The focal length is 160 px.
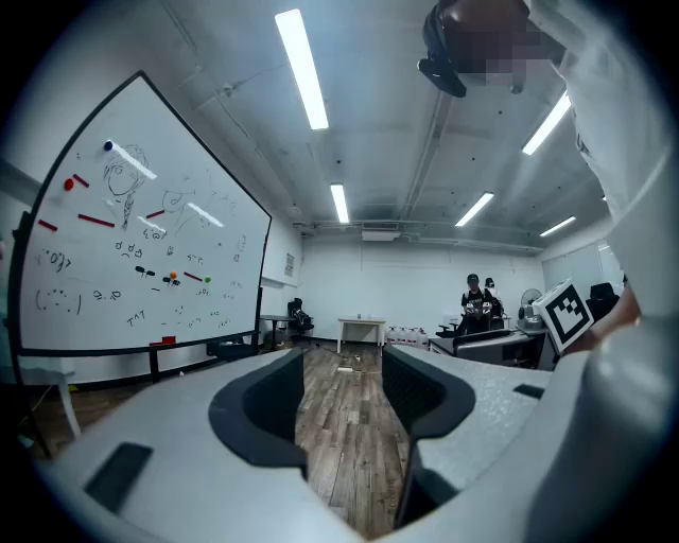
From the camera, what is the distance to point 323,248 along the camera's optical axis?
4.925 m

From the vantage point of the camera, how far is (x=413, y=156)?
234.4 cm

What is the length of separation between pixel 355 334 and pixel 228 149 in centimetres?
480.7

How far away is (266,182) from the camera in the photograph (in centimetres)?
264.4

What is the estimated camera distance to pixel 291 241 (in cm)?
416.9

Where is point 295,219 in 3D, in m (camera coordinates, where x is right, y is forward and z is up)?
(-1.199, 3.993, 1.352)

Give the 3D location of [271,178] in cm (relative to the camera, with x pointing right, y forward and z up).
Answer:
(-128.0, 254.8, 167.9)

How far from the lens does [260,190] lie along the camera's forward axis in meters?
2.688

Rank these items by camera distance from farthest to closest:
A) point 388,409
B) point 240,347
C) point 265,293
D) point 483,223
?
point 483,223 → point 265,293 → point 240,347 → point 388,409

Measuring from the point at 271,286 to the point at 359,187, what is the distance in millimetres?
2941

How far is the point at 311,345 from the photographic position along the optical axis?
148.77 inches

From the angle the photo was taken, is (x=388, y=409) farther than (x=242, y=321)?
Yes

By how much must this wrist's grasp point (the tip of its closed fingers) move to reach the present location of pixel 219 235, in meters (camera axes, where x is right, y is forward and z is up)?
(-0.672, 0.627, 0.241)

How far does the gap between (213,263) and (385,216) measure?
4405mm

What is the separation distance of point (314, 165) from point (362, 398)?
362.4 centimetres

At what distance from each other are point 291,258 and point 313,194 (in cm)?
179.4

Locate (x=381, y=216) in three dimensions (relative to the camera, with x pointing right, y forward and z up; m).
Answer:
(1.148, 4.372, 1.537)

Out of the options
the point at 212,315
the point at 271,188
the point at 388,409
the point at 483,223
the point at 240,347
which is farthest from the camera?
the point at 483,223

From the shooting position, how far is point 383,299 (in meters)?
4.342

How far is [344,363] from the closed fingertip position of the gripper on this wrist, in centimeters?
307.6

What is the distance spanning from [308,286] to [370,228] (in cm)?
245.6

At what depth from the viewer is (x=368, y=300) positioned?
4.386m

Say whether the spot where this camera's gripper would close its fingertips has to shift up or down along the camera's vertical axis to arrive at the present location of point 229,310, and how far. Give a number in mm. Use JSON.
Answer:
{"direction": "down", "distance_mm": 185}

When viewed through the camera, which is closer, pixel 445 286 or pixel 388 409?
pixel 388 409

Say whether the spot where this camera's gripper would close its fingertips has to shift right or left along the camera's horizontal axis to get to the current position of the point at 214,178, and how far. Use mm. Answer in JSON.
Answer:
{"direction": "left", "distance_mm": 669}

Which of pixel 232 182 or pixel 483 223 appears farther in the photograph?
pixel 483 223

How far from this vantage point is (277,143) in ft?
6.624
